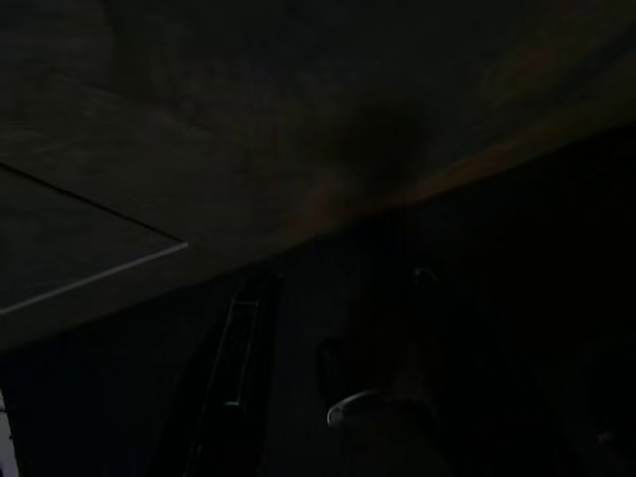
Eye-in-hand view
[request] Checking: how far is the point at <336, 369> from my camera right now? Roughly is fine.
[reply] ~63 centimeters.
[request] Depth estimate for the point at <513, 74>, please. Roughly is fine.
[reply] ~28 centimeters.
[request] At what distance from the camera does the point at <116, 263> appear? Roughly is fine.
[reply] ~42 centimeters.
